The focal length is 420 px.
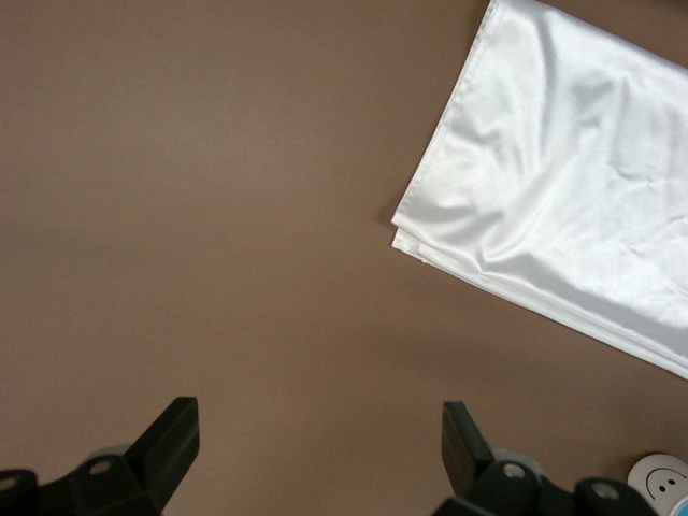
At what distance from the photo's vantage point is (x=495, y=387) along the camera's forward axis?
1.914ft

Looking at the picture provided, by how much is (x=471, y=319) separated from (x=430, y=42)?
0.367m

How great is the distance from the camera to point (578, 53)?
1.702ft

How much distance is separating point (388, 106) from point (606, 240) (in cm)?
33.9

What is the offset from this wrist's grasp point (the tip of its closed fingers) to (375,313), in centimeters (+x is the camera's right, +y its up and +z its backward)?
(4.9, -0.7, -40.9)

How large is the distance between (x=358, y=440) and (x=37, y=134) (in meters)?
0.606

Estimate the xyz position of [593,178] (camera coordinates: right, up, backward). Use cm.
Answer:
(32.3, 11.0, -54.2)

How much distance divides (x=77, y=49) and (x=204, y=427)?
53.7 centimetres

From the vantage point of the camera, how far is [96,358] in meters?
0.589

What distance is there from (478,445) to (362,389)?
486mm

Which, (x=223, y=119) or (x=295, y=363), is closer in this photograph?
(x=223, y=119)

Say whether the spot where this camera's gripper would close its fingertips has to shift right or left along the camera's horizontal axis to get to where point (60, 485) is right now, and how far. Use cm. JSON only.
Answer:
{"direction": "left", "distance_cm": 6.3}

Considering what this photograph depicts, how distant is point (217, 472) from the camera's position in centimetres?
60.9

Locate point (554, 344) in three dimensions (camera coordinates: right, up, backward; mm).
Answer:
(286, -113, -574)

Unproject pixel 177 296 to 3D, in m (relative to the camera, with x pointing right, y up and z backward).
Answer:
(-0.235, -0.046, -0.575)

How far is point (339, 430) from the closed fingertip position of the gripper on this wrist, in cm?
46.7

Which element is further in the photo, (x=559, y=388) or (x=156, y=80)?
(x=559, y=388)

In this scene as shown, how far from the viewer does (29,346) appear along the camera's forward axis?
588mm

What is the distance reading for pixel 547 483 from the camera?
107 millimetres

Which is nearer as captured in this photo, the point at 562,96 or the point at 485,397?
the point at 562,96

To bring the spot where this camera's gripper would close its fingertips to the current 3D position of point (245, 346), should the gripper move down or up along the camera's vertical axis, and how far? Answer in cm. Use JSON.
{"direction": "down", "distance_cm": 5.5}

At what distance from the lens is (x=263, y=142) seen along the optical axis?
1.792 feet

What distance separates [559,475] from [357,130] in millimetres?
567

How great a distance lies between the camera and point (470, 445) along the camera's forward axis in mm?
118

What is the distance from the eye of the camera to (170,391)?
59.4 cm
